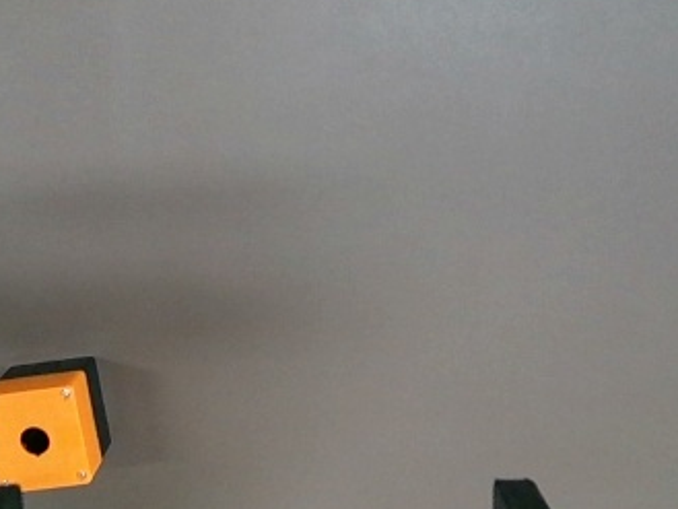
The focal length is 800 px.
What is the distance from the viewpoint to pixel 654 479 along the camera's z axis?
676 mm

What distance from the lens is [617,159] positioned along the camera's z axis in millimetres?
613

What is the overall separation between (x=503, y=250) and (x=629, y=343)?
0.422 ft

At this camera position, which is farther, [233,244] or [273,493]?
[273,493]

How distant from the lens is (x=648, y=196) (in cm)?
62.1

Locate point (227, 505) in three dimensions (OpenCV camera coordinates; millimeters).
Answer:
(-93, 207, 670)

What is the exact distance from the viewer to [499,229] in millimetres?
623

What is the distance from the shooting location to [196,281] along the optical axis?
62.5cm

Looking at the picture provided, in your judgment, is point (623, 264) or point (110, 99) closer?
point (110, 99)

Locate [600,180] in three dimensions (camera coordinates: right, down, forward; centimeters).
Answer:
(20.1, -5.8, 61.7)

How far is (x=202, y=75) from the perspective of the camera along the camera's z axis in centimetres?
58.9

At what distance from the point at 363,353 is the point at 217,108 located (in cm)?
22.4

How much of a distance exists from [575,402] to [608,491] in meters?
0.084

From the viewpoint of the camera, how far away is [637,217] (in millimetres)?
624

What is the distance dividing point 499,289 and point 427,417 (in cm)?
12.0

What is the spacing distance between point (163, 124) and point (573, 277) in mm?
339

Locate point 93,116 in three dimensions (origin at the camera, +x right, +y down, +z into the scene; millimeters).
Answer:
(-186, -105, 593)

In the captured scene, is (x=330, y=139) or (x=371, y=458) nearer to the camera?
(x=330, y=139)

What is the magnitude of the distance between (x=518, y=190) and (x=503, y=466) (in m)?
0.229

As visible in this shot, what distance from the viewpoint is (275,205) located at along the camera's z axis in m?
0.613

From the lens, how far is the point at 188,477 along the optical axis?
0.663 m
